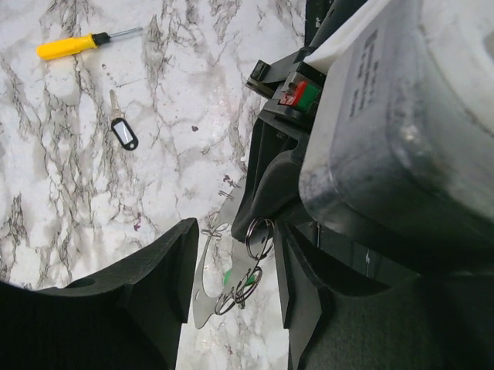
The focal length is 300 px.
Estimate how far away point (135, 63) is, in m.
0.412
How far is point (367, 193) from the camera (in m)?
0.042
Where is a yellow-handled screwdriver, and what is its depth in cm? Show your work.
Position in the image: (62, 48)
Opposite edges: (37, 54), (142, 29)
Span in pixels = √((142 - 37)² + (54 - 29)²) = 108 px
Real span ≈ 14.3 cm
Distance = focal length · real span / span in pixels = 300 · 14.3 / 108 = 39.7 cm
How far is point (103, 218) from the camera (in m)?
0.402
